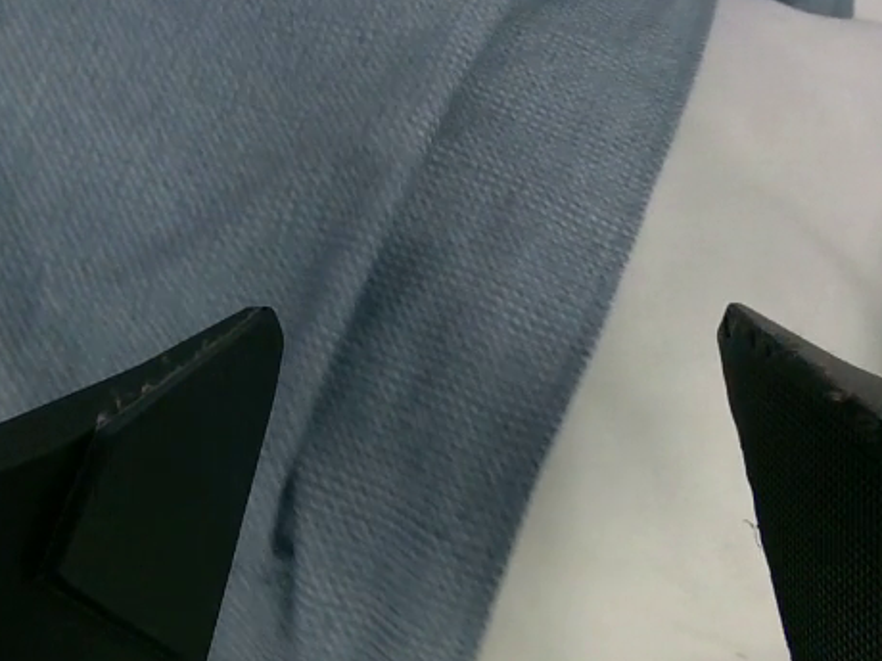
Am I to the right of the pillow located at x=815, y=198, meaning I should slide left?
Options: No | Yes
No
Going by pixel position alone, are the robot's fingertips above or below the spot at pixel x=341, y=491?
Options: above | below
above
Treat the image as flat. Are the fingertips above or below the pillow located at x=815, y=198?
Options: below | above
below
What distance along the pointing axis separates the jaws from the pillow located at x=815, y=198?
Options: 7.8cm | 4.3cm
7.8cm
